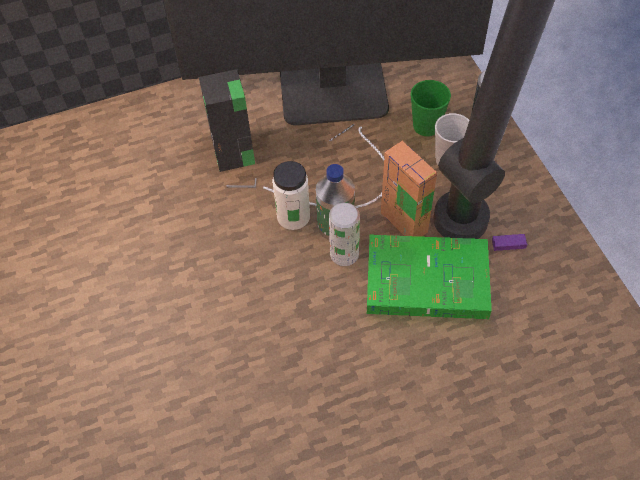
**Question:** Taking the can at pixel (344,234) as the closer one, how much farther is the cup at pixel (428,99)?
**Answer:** 0.8ft.

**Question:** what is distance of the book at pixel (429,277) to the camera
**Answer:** 4.7ft.

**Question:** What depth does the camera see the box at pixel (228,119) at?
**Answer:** 4.9ft.

